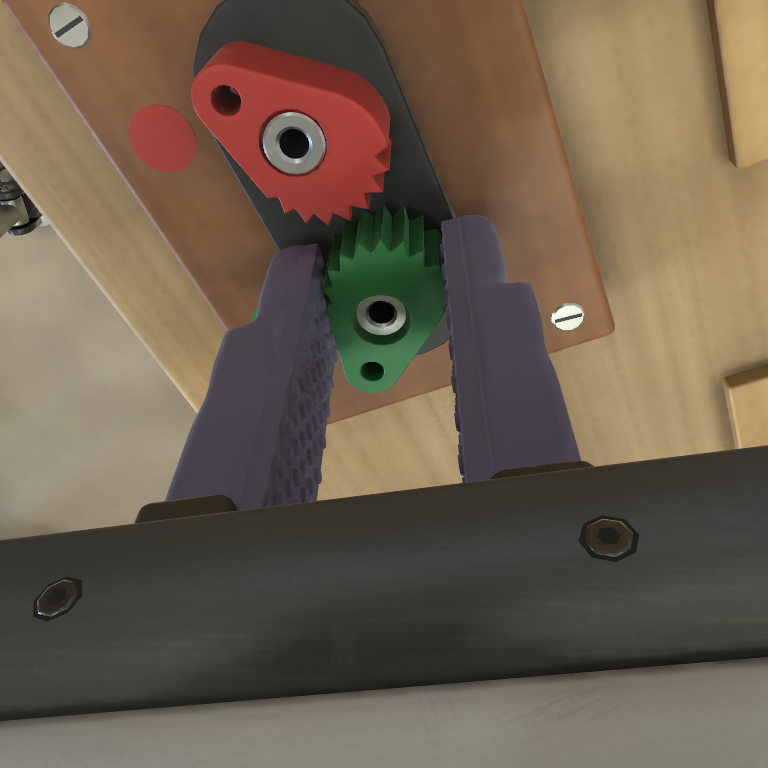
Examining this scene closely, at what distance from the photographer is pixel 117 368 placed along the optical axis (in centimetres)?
124.6

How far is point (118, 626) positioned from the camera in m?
0.062

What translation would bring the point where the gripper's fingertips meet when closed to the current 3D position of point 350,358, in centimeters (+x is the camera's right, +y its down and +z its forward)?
(-0.8, 1.8, -0.3)

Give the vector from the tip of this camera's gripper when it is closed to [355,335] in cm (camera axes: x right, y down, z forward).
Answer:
(-0.7, 1.4, -0.6)

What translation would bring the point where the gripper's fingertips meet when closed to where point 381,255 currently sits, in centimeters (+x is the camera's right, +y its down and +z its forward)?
(-0.1, 0.0, -1.8)

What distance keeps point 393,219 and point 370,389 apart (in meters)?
0.036

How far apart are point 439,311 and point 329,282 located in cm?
2.3

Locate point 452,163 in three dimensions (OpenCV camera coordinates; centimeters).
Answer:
(1.4, -4.6, 14.8)

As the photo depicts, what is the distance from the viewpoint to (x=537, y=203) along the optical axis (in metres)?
0.153

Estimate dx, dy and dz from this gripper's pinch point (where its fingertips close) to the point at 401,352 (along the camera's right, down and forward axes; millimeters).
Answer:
(3, 17, -4)

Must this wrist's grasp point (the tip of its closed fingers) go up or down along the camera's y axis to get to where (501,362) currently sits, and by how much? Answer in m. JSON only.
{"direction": "down", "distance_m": 0.021}

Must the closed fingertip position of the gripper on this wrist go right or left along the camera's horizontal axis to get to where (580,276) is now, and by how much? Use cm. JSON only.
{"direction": "right", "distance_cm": 4.5}

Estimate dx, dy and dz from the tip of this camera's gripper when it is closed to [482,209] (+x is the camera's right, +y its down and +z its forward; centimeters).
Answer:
(2.1, -1.4, 0.3)

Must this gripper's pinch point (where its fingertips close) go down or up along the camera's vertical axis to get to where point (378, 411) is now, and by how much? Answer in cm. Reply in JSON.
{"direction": "down", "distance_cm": 3.2}

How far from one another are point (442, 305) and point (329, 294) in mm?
22

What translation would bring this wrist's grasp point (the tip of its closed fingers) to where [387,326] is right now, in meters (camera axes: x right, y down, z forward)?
(0.000, 0.012, -0.004)

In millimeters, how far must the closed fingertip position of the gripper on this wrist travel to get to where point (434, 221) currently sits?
15

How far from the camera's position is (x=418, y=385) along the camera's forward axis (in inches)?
7.28

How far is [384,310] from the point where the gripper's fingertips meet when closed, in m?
0.008

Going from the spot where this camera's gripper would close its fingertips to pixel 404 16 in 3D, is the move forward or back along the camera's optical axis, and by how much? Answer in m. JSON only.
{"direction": "back", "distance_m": 0.020}
